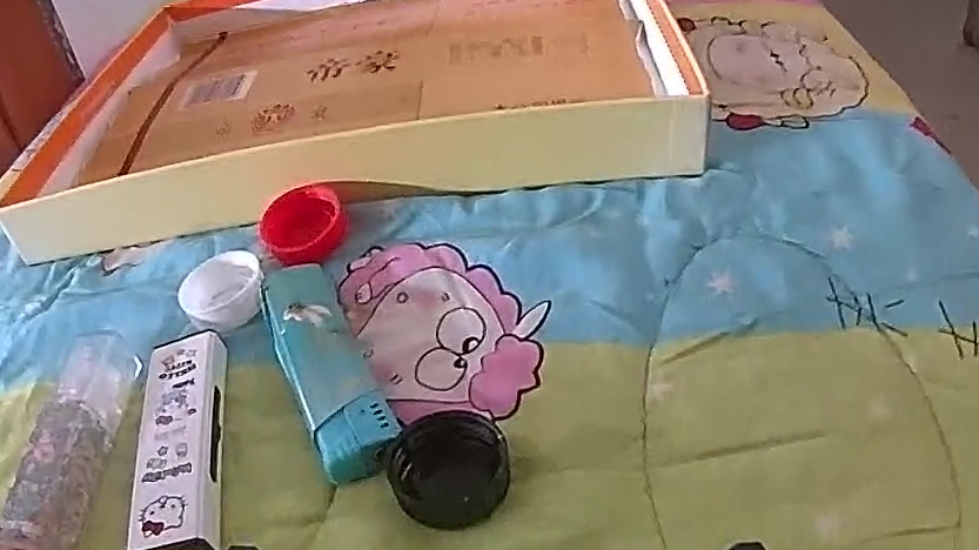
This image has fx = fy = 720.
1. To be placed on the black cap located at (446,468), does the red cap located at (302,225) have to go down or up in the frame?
down
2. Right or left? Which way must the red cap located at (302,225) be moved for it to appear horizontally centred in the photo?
right
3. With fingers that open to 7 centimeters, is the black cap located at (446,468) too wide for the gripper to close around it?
no
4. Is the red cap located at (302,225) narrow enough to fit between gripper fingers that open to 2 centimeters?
no
